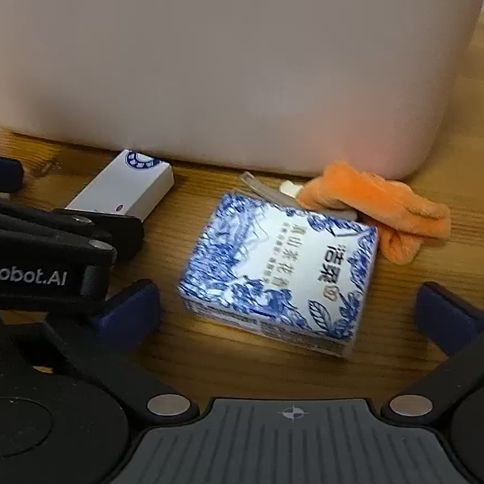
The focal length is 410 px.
**Question:** Suppose someone at the camera is told the orange plush toy is leftward of the blue-and-white patterned packet located at column 282, row 272. Were they told the truth?
(1) no
(2) yes
**Answer:** 1

**Question:** If the robot visits the blue-and-white patterned packet located at column 282, row 272 first and then the orange plush toy, which way does it travel between them, left or right?
(1) left
(2) right
**Answer:** 2

